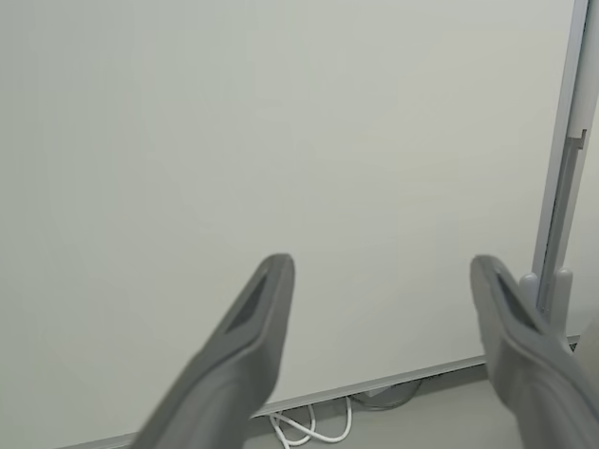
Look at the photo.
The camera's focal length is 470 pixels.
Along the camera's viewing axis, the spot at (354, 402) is 0.863 m out.
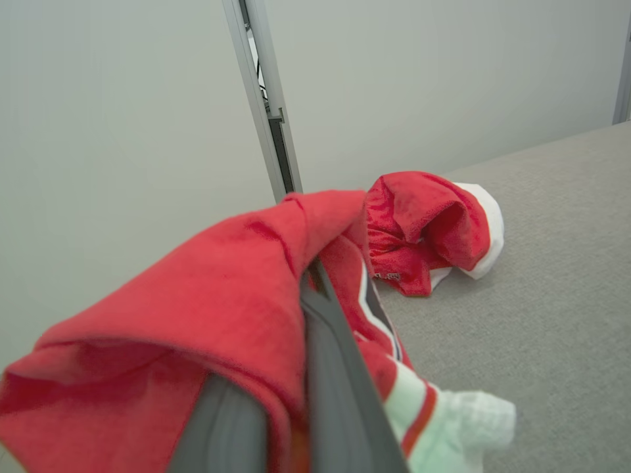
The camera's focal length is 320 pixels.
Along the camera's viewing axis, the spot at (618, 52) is 0.904 m out.
